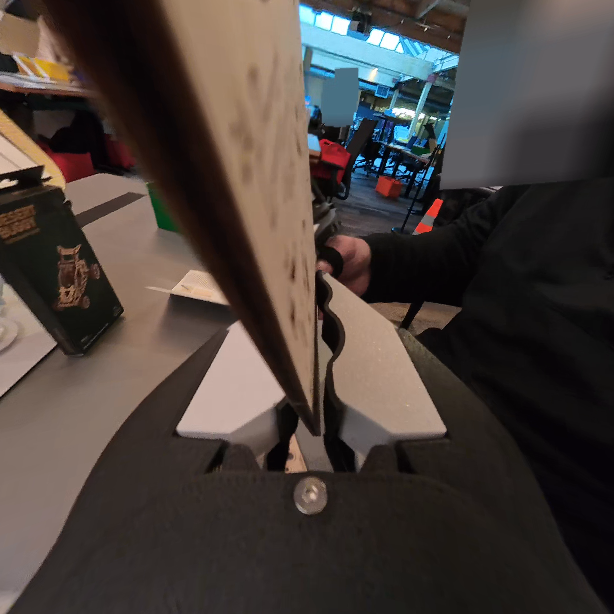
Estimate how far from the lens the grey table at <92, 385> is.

33 cm.

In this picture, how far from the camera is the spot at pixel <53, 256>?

31 cm.

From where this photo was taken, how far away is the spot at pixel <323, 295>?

12 cm.

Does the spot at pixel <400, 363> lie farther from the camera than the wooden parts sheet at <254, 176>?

Yes.

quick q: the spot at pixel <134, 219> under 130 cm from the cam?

Yes.

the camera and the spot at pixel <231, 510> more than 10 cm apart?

No.

